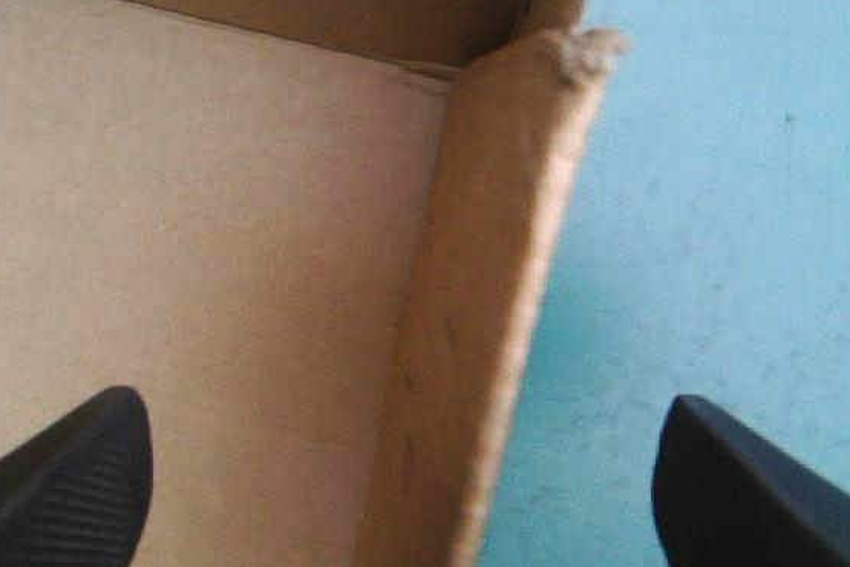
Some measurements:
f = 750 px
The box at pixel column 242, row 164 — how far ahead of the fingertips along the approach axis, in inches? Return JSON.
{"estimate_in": 2.8}
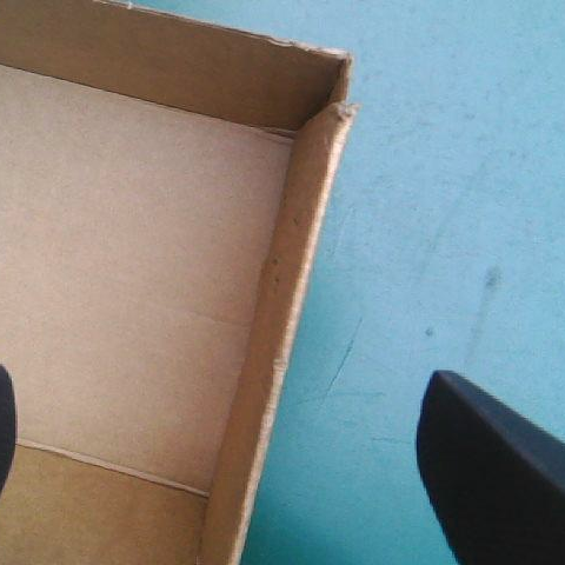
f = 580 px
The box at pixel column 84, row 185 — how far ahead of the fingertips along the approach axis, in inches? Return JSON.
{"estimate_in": 6.7}
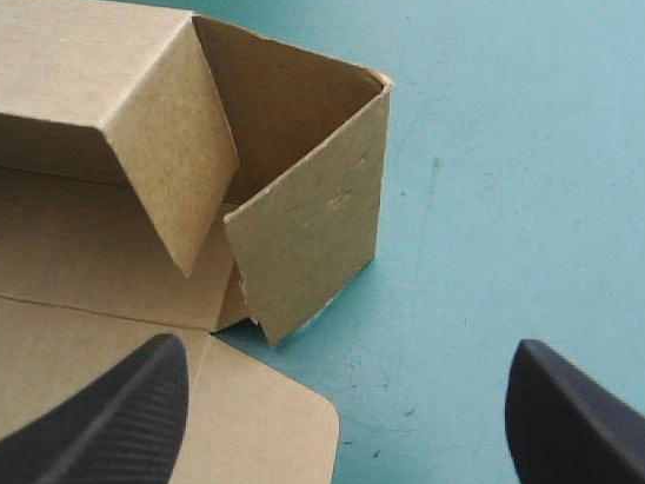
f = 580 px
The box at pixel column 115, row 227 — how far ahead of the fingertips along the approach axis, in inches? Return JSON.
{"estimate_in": 11.5}
